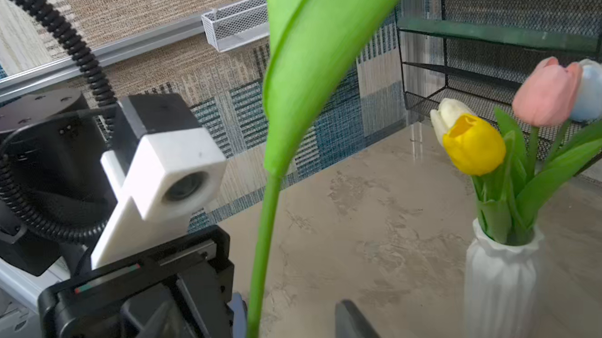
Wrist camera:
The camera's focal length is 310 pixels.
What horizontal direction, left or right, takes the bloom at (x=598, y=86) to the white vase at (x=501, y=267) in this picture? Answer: Left
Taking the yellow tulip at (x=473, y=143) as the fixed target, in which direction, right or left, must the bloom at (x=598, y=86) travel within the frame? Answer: Left
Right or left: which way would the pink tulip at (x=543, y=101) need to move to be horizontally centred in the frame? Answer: Left
